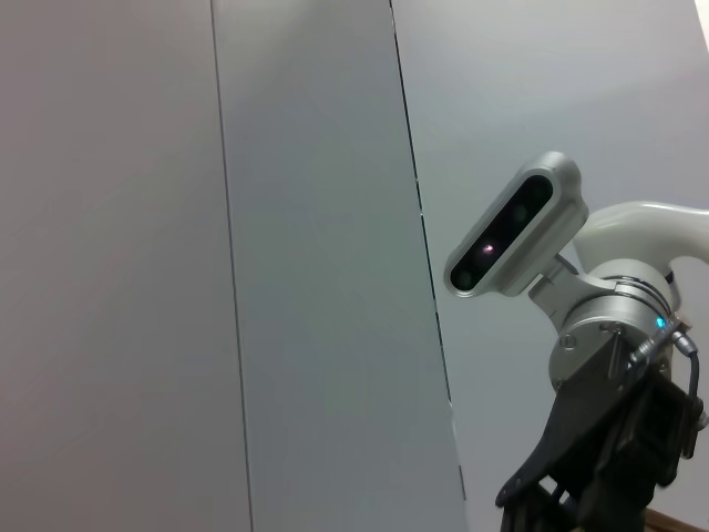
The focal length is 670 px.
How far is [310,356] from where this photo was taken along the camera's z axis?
26.65 inches

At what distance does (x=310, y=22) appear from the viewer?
78.7cm

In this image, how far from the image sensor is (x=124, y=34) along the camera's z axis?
1.788 ft

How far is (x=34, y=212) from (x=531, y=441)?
0.60 meters

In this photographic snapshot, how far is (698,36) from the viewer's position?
734 mm

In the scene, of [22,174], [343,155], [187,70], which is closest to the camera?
[22,174]

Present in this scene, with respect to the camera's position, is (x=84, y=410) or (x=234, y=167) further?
(x=234, y=167)

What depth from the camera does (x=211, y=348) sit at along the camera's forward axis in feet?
1.85

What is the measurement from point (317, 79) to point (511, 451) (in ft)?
1.63

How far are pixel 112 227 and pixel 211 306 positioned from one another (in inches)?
4.36

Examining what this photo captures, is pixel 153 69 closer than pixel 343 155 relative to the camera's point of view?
Yes

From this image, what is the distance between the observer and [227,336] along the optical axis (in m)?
0.58

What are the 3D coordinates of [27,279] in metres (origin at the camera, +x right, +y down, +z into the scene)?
(-0.206, 0.007, 0.438)

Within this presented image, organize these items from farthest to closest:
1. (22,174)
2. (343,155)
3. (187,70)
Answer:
1. (343,155)
2. (187,70)
3. (22,174)

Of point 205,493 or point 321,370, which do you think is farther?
point 321,370

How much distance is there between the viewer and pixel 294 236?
68.9 centimetres

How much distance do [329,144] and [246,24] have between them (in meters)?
0.16

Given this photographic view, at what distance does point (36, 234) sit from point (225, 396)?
0.673ft

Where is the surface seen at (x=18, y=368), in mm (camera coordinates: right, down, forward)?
(-204, 62, 424)

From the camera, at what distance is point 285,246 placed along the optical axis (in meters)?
0.67

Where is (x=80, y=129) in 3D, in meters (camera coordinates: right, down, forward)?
(-0.193, -0.101, 0.494)

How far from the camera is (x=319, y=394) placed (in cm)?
67.8

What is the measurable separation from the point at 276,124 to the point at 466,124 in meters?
0.30
